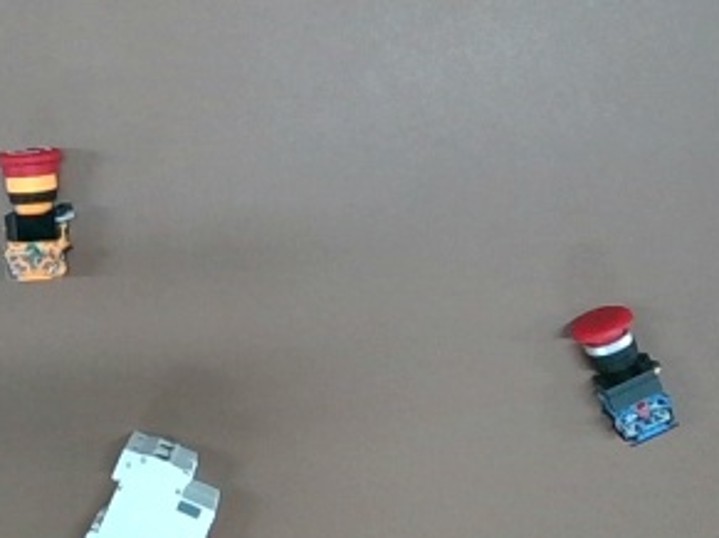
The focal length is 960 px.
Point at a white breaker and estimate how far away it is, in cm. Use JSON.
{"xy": [156, 519], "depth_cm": 56.9}
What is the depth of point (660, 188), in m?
0.581
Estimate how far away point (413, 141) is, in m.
0.580
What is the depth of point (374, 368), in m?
0.595
